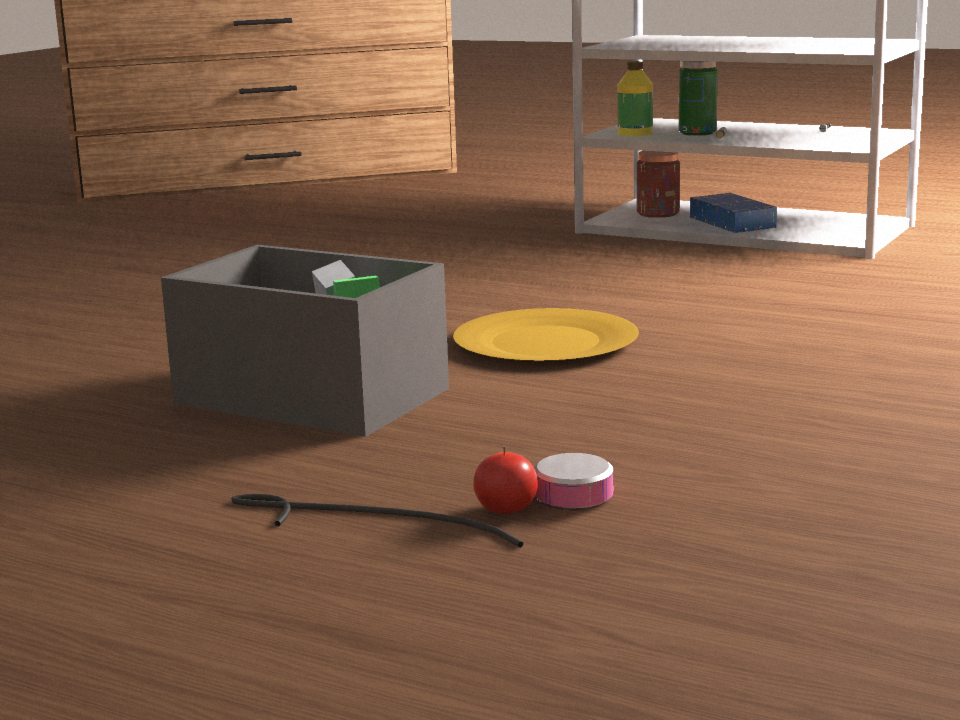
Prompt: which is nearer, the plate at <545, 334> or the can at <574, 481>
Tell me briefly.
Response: The nearer one is the can.

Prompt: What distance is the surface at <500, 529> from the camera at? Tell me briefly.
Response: It's about 1.49 metres away.

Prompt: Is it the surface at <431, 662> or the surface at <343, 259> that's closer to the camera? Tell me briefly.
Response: The surface at <431, 662> is closer to the camera.

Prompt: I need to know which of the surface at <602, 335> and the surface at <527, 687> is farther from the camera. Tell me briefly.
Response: That's the surface at <602, 335>.

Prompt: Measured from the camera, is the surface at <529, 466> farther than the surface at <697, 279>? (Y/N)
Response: N

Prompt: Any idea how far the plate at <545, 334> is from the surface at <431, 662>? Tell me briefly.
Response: I get 0.97 metres.

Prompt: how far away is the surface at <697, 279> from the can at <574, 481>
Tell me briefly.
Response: Looks like 0.99 metres.

